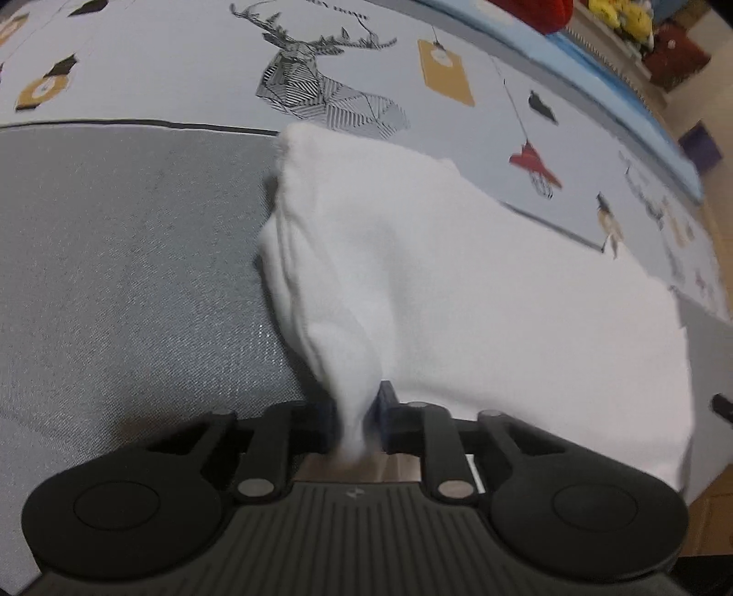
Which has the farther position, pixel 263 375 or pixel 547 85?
pixel 547 85

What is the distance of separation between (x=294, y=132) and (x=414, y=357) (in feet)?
0.471

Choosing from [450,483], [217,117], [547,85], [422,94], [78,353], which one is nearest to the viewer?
[450,483]

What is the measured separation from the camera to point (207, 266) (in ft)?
0.598

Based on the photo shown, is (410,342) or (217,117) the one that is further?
(217,117)

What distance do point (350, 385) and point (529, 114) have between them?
0.443m

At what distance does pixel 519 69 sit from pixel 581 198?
28.0 cm

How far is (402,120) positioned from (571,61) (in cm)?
68.8

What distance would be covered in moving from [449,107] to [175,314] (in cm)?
31.9

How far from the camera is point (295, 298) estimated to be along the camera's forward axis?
0.510 feet

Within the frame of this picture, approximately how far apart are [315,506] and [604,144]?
0.702 meters

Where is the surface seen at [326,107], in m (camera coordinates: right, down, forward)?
(-0.026, -0.164, 0.248)

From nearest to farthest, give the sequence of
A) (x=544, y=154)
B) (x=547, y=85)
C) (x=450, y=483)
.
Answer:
(x=450, y=483) → (x=544, y=154) → (x=547, y=85)

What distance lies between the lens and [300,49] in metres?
0.265

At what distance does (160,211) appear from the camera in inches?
7.11

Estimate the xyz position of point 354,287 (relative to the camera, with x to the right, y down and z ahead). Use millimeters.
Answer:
(-2, -10, 177)

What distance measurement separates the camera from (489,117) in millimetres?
326

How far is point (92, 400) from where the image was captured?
139 millimetres

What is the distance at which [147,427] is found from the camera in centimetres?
14.6

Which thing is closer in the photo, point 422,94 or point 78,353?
point 78,353

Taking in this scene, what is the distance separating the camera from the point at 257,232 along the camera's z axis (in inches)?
7.81

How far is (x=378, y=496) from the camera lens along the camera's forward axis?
0.058m

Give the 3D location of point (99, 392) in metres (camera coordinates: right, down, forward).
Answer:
(-0.140, 0.047, 0.142)
